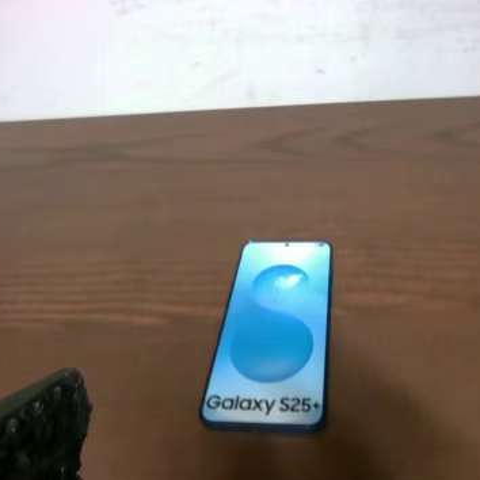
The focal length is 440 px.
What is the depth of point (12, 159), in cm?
51.5
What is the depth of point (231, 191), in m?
0.443
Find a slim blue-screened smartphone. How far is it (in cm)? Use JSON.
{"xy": [266, 392], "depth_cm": 27.0}
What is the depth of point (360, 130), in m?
0.524
